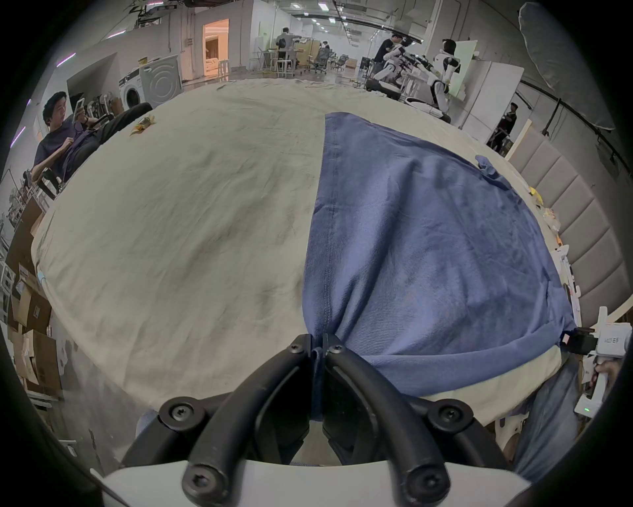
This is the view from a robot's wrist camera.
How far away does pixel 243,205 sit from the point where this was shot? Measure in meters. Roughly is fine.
Depth: 0.17 meters.
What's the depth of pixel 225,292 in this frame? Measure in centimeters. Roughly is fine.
Depth: 13 centimeters.
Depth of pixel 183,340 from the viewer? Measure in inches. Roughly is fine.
That's 4 inches.
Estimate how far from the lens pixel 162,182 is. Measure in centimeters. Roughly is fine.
Roughly 18 centimeters.
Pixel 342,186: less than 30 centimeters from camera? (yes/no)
yes
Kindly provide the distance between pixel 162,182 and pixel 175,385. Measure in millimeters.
Looks like 235 millimeters.
